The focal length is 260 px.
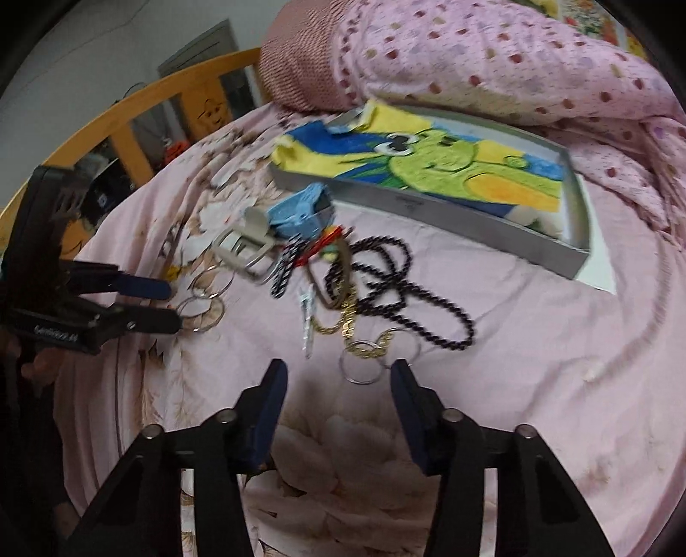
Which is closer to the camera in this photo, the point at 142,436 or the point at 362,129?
the point at 142,436

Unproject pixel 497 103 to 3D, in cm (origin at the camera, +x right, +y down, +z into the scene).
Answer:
(22.0, -27.1, 23.9)

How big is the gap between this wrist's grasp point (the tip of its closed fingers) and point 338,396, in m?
0.029

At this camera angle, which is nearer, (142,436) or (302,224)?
(142,436)

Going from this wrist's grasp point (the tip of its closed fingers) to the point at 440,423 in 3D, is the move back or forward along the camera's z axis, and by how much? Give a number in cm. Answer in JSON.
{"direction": "back", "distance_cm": 5.6}

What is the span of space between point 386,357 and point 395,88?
1.329 feet

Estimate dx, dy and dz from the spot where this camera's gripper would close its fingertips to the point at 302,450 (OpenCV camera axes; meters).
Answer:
(-0.021, 0.050, 0.003)

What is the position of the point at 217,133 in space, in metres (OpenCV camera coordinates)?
(-0.260, -0.354, 0.442)

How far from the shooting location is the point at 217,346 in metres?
0.179

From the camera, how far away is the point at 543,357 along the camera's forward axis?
0.432ft

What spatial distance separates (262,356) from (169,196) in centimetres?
34.9

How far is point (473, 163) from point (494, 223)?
0.154 m

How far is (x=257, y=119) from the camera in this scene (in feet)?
1.581

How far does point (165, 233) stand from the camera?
0.931 ft

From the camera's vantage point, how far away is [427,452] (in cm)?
6.7

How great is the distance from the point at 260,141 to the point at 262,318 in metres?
0.376

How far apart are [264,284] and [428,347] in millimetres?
134

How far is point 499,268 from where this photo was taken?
17.9 centimetres

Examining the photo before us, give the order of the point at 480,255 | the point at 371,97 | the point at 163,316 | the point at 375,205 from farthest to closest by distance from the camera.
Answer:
the point at 371,97, the point at 375,205, the point at 480,255, the point at 163,316

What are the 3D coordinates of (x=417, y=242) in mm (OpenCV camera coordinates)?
(66, -46, 209)

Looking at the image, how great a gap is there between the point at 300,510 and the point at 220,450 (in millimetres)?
78

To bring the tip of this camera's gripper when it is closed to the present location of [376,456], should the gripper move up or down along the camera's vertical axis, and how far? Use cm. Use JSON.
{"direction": "down", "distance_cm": 4.9}

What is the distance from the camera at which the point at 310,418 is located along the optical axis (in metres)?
0.142

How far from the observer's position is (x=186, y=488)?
0.377 feet

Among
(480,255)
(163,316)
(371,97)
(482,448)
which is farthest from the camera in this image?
(371,97)

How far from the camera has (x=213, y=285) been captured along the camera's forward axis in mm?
219

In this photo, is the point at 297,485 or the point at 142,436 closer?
the point at 142,436
